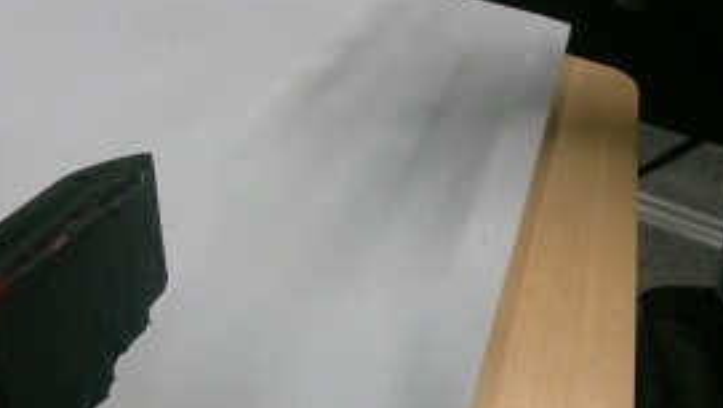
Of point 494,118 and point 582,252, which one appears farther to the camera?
point 494,118

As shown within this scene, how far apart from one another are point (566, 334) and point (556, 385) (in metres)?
0.03

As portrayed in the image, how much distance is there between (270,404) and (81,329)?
14.9 centimetres

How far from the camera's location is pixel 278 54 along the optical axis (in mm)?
364

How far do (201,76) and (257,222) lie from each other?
0.400ft

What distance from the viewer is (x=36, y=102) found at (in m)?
0.30

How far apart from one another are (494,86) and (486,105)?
0.02 m

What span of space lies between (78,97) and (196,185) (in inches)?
3.75

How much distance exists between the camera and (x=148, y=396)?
20.1 cm

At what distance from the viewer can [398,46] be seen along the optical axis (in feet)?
1.27

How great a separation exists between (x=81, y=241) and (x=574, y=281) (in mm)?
261

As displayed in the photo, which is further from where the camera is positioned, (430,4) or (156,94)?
(430,4)

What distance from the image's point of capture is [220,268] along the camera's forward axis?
0.24 metres

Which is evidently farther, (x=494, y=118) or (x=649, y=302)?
(x=494, y=118)

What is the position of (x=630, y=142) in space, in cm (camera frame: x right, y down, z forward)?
(18.1, -4.1, 37.9)

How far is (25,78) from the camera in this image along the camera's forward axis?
0.32 m

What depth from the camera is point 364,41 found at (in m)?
0.39

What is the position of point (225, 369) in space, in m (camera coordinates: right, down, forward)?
(-0.048, 0.058, 0.211)

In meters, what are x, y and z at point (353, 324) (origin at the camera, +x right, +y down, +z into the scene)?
(-0.003, 0.046, 0.230)

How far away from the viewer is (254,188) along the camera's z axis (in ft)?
0.91

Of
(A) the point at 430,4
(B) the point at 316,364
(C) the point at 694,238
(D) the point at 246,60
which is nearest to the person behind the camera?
(B) the point at 316,364

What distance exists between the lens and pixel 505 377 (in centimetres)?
24.2

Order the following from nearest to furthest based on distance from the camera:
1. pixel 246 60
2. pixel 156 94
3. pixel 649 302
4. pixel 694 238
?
1. pixel 649 302
2. pixel 156 94
3. pixel 246 60
4. pixel 694 238
